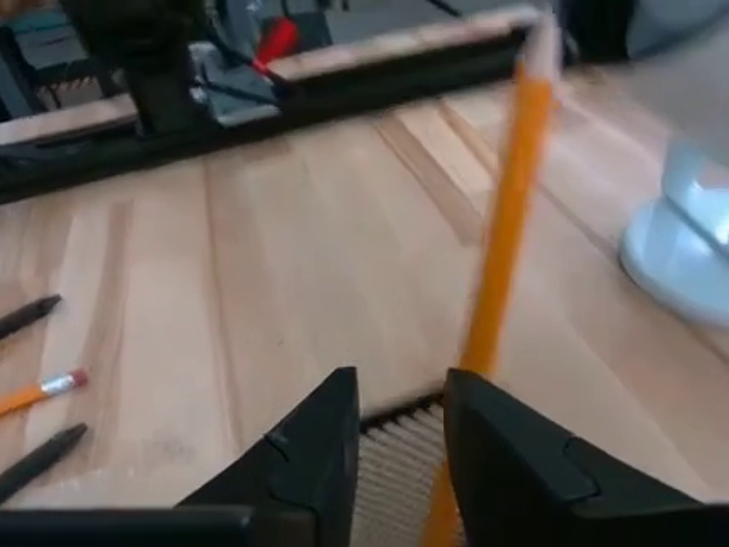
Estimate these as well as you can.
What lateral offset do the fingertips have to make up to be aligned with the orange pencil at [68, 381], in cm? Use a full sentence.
The arm's lateral step to align the jaws with the orange pencil at [68, 381] is 15.8 centimeters to the left.
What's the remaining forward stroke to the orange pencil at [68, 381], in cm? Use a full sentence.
Looking down the gripper's axis, the fingertips are behind the orange pencil at [68, 381] by 15.1 centimeters.
